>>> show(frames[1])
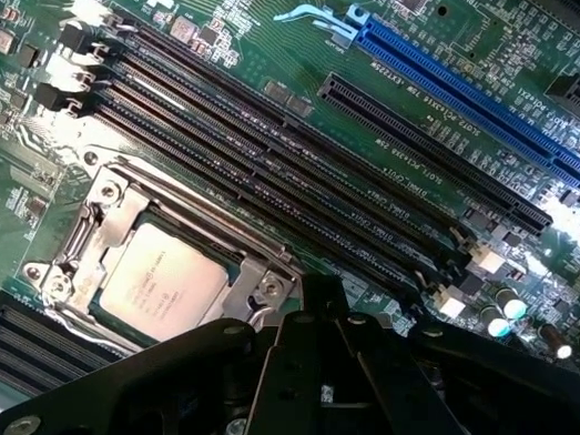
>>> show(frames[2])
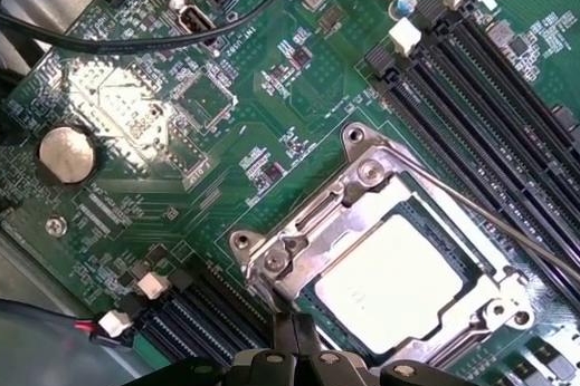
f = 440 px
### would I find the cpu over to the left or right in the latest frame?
right

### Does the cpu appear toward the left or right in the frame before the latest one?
left

